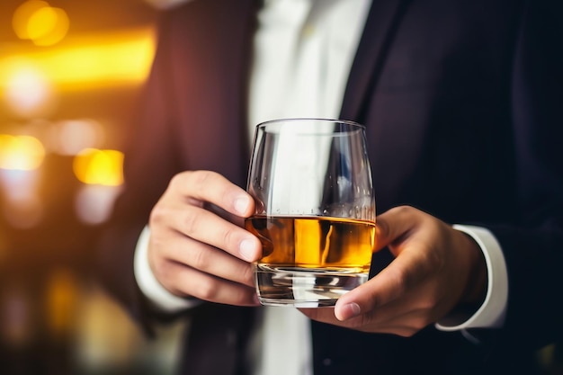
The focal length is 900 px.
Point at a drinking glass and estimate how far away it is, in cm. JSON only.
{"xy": [311, 210], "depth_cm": 51.6}
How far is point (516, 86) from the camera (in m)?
0.700
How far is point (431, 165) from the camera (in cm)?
70.0
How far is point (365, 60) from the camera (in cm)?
69.3
